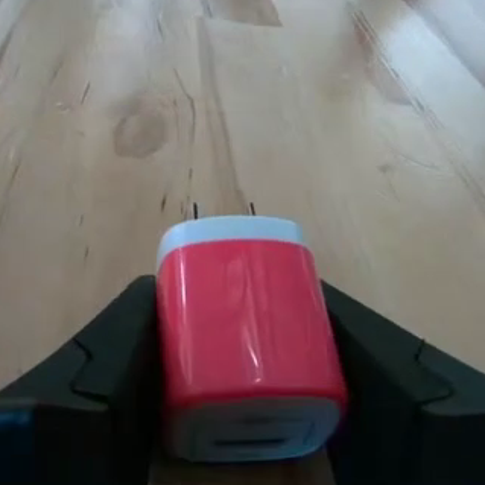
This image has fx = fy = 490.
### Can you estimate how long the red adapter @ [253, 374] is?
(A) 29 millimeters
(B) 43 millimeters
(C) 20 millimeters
(B)

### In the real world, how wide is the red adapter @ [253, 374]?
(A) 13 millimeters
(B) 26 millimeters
(B)

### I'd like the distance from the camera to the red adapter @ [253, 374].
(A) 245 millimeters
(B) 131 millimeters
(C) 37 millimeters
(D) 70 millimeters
(D)

